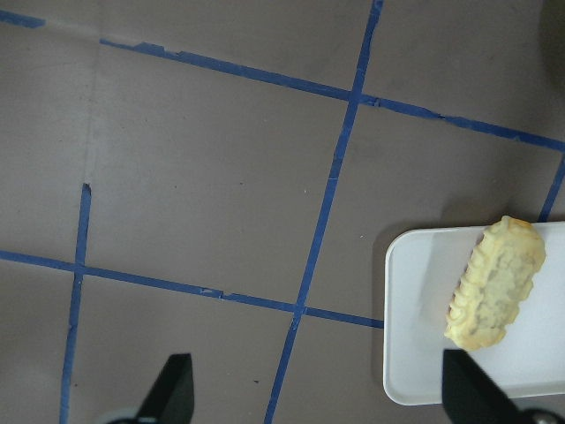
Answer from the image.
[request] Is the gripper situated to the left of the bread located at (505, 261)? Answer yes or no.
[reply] yes
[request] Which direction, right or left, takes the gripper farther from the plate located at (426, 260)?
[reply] left
